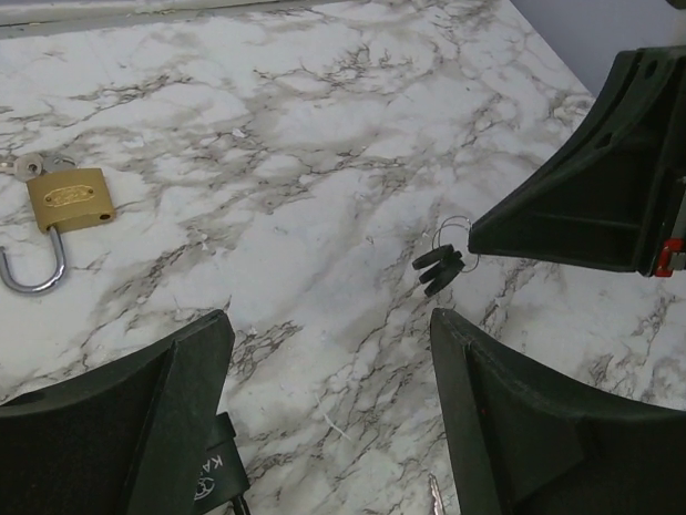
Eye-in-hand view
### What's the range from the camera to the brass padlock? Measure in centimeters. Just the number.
30.1

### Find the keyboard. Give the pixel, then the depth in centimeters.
not found

